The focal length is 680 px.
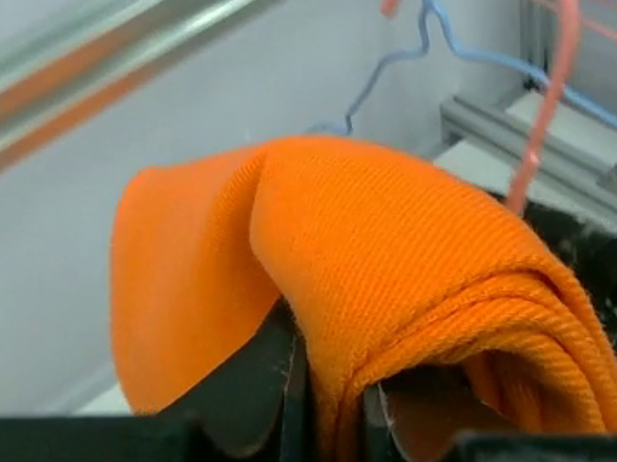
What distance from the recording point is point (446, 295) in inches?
3.71

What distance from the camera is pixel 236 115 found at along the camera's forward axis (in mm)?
702

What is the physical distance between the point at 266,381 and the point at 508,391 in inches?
1.72

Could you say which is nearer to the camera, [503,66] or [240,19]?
[240,19]

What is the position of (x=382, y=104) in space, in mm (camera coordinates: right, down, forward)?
(89, -152, 811)

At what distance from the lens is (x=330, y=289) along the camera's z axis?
0.324 feet

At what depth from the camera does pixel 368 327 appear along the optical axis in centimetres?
9.2

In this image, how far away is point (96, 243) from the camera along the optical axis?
27.04 inches

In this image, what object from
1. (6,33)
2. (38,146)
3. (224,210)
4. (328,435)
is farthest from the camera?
(6,33)

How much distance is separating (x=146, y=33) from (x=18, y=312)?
0.492 meters

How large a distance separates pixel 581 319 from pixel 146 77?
0.714 ft

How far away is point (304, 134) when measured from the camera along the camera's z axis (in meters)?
0.765

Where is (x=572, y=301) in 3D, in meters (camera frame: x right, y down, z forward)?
(0.042, 0.011, 0.106)

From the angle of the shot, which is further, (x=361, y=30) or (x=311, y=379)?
(x=361, y=30)

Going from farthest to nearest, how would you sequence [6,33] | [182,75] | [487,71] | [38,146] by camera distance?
[487,71] > [182,75] > [6,33] > [38,146]

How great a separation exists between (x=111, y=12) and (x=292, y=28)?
444 mm

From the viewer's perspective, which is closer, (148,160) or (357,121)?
(148,160)

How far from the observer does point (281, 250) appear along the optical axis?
0.111 meters

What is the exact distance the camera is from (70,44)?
0.842 ft

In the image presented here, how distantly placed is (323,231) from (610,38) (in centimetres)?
78.2

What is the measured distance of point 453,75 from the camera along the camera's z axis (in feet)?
2.796

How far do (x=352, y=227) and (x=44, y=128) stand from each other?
0.645 feet

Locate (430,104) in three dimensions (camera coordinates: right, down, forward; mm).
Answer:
(157, -162, 859)
